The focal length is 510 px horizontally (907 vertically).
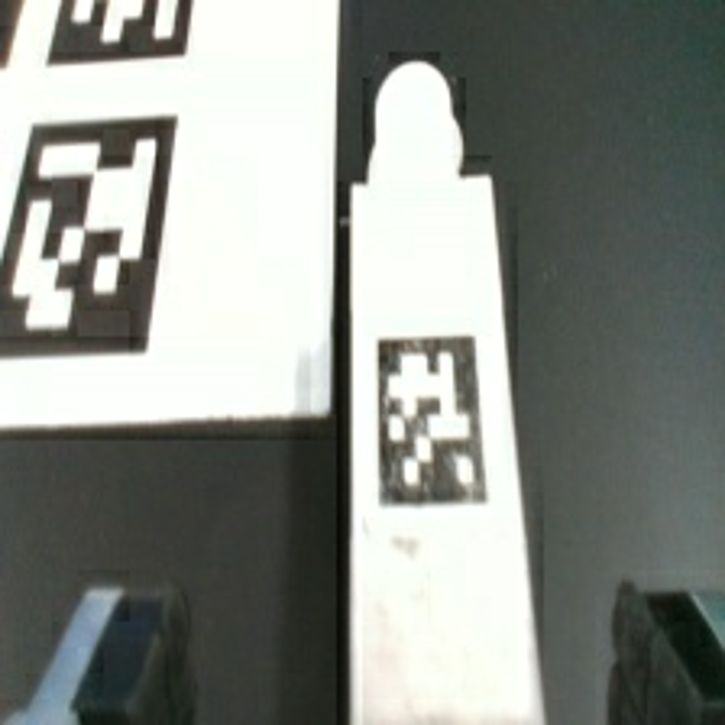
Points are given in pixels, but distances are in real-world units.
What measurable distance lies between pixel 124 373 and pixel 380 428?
77mm

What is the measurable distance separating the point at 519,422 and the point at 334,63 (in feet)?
0.282

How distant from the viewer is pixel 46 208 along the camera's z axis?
0.496ft

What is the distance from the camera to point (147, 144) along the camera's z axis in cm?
15.6

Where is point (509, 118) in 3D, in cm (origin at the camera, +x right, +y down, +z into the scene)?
(4.3, -4.0, 15.4)

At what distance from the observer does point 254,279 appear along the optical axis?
141mm

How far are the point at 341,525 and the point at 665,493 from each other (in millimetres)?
76

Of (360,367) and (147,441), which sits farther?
(147,441)

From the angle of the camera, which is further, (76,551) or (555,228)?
(555,228)

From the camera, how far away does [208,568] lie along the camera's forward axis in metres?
0.119

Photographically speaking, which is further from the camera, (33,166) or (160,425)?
(33,166)

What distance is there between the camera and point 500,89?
0.519 feet

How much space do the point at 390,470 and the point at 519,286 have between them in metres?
0.062

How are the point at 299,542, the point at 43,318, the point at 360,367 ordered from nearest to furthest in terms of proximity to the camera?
1. the point at 360,367
2. the point at 299,542
3. the point at 43,318

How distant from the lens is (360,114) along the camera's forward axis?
15.7cm

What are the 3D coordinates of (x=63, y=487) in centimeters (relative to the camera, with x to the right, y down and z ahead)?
(-7.5, 1.8, 12.6)

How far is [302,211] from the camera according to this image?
0.481 feet

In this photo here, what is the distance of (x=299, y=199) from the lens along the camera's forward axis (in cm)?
14.8

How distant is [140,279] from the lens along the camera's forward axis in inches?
5.60

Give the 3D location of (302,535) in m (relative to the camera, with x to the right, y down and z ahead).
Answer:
(-0.015, 0.024, 0.120)

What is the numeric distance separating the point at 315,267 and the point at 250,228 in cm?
2.1

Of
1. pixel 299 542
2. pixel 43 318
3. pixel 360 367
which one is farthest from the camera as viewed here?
pixel 43 318

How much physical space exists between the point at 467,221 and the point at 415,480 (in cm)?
3.4
